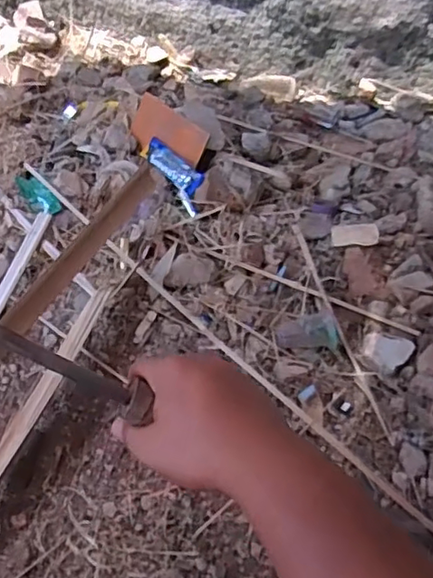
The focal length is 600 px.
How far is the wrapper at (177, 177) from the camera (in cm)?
115.4
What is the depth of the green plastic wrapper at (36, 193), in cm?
115.5
